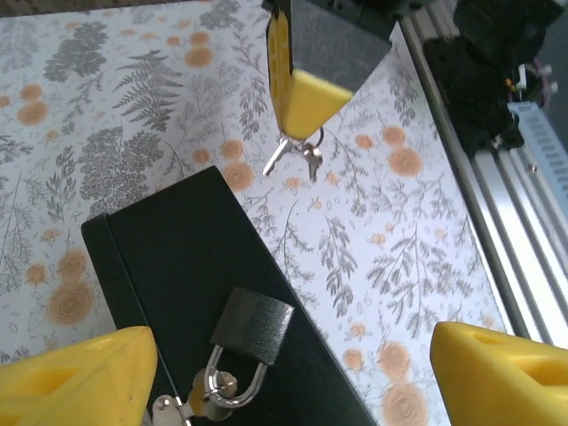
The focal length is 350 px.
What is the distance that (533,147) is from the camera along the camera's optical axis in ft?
1.38

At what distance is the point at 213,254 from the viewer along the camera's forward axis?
18.4cm

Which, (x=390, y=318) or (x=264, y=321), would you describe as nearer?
(x=264, y=321)

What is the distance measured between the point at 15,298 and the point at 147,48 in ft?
1.25

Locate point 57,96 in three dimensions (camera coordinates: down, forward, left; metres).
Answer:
(-0.164, 0.479, 0.322)

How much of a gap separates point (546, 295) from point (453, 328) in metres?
0.34

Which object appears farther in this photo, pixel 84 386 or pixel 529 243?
pixel 529 243

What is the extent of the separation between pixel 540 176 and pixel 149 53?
54.9 centimetres

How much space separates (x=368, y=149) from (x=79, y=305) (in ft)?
1.20

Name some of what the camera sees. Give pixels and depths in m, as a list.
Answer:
- padlock (251, 330): 0.157 m

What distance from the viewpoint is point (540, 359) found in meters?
0.07

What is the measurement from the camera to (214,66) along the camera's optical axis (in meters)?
0.49

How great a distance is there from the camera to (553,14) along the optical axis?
1.072 feet

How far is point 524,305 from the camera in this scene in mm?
338

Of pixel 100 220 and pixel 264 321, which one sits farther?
pixel 100 220

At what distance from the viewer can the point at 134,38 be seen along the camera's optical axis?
1.724 feet

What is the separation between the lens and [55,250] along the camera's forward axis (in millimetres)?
379

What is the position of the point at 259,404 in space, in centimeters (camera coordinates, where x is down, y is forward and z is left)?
(8.5, 15.4, 1.2)
